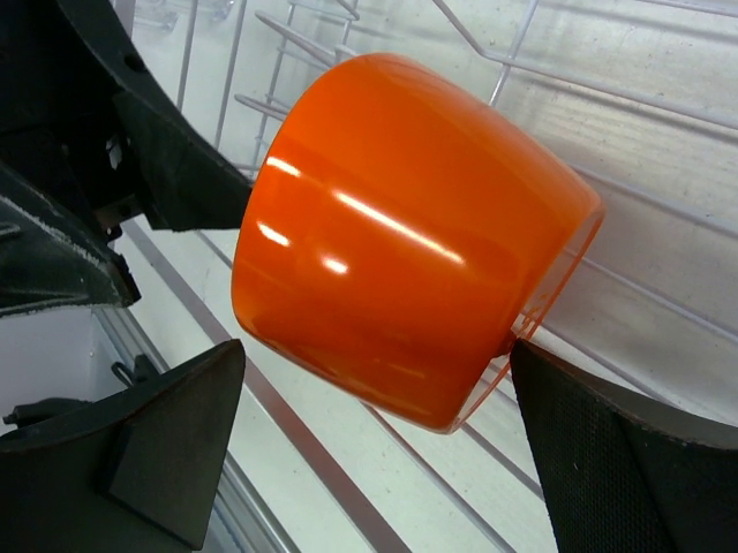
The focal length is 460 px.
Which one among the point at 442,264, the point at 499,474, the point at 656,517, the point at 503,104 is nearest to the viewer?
the point at 656,517

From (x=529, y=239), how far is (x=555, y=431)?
4.8 centimetres

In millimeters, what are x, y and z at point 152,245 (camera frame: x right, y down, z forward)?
(-263, -44, 527)

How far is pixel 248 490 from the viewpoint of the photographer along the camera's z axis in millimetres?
414

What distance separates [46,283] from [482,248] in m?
0.119

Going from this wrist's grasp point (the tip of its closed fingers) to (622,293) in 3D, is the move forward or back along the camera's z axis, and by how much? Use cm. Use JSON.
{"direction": "forward", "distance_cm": 3.9}

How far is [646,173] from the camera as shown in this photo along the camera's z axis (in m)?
0.178

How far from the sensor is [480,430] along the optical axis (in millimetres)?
243

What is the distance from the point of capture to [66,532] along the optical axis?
0.218ft

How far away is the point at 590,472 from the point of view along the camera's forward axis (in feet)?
0.306

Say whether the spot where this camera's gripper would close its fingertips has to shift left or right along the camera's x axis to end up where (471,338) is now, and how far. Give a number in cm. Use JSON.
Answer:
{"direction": "right", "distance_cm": 2.4}

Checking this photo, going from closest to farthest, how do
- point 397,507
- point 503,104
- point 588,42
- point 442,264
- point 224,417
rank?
point 442,264 → point 224,417 → point 588,42 → point 503,104 → point 397,507

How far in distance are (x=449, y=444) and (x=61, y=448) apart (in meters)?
0.221

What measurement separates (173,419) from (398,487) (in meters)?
0.222

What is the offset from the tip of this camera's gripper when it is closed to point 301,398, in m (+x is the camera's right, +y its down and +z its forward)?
(-0.058, 0.071, 0.203)

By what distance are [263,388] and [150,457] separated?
12.18 inches

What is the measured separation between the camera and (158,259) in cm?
52.0

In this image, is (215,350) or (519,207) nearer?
(519,207)

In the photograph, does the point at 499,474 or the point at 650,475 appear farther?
the point at 499,474

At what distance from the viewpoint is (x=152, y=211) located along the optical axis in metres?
0.187

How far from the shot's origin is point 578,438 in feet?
0.326

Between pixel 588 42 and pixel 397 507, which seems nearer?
pixel 588 42

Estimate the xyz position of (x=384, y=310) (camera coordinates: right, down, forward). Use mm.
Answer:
(2, 7, 114)

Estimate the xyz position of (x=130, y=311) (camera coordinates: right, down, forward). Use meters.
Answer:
(-0.328, 0.037, 0.598)

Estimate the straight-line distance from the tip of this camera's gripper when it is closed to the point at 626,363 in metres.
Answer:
0.114

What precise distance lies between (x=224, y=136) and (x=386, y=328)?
0.343m

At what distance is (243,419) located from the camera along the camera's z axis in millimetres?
416
